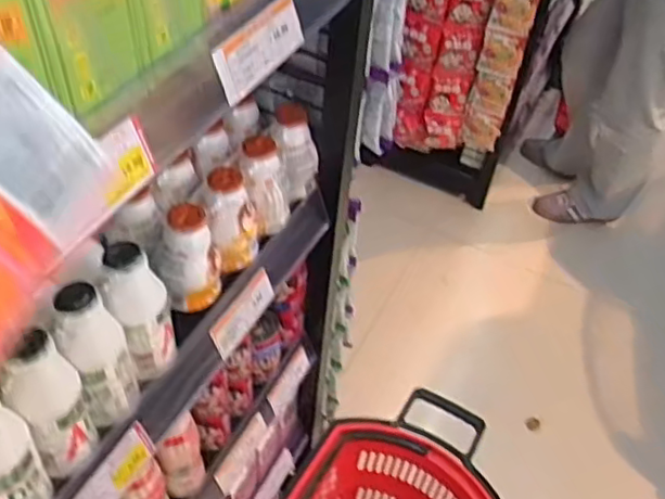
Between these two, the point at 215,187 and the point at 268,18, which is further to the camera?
the point at 215,187

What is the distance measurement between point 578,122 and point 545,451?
997 mm

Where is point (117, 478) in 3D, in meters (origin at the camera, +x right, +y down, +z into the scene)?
(-0.174, 0.185, 0.547)

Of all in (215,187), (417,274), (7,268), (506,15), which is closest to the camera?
(7,268)

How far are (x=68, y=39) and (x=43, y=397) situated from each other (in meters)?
0.243

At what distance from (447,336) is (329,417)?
1134 millimetres

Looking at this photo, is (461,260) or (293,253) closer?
(293,253)

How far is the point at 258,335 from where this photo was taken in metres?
0.854

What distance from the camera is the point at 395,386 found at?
7.572 ft

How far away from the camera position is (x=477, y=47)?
5.512ft

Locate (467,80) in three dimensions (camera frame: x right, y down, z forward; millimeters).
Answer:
(349, -438, 1757)

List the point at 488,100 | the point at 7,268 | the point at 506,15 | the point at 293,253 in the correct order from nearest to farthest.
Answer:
the point at 7,268
the point at 293,253
the point at 506,15
the point at 488,100

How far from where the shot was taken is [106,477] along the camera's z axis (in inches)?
21.02

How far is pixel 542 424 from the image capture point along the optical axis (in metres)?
1.569

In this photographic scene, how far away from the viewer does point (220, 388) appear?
0.757 m

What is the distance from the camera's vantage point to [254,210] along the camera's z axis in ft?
2.191

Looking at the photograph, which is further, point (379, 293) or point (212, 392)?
point (379, 293)

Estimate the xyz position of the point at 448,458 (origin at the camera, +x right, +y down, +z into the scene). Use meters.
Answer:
(0.196, 0.352, 1.140)

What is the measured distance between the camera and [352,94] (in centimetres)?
66.5

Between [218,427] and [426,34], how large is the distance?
4.051 feet

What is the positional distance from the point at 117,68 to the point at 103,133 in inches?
1.45

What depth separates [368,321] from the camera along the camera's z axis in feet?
7.484

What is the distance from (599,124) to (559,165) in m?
0.294
